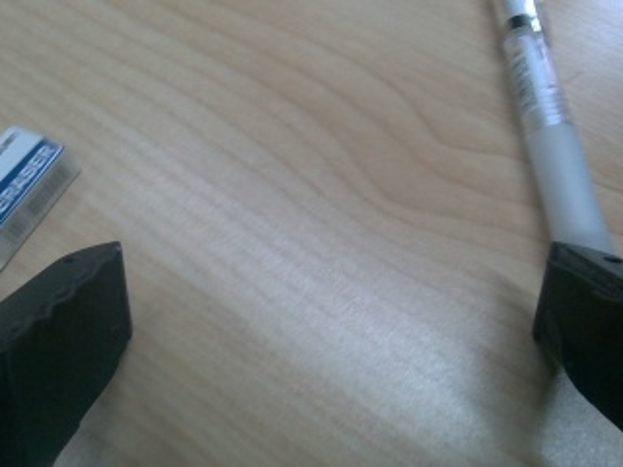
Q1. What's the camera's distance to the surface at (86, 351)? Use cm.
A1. Its depth is about 6.8 cm.

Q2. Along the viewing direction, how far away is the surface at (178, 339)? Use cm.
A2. Its depth is about 9.5 cm.

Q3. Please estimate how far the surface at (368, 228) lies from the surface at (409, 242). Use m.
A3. That's roughly 0.011 m.

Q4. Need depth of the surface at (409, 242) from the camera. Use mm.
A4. It's 108 mm away.

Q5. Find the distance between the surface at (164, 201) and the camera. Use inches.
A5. Maybe 4.4 in.

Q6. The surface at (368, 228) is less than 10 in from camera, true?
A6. yep

